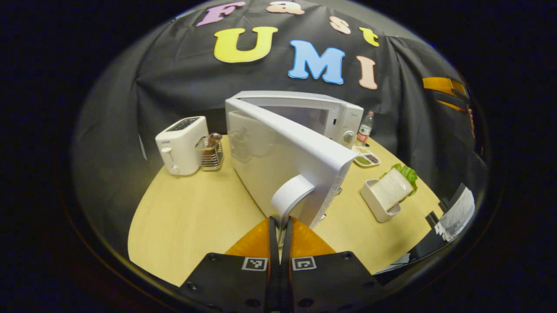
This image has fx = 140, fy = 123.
Give the depth of the white box-shaped microwave oven at (323, 114) relative to the camera.
Around 46.1 centimeters.
Give the depth of the point at (347, 82) relative to the camera.
Around 68.6 centimeters.
Give the depth of the white microwave oven door at (283, 160) relative to the camera.
Around 15.6 centimeters.
Give the depth of the pale wooden worktop at (187, 217) relative to the camera.
Around 28.4 centimeters.
Give the depth of the white toaster at (181, 145) relative to the camera.
Around 35.8 centimeters.
Give the depth of the point at (282, 171) relative to the camera.
Around 16.6 centimeters.
How far off is the point at (372, 84) from whoever took this picture?
Around 67.4 centimeters.
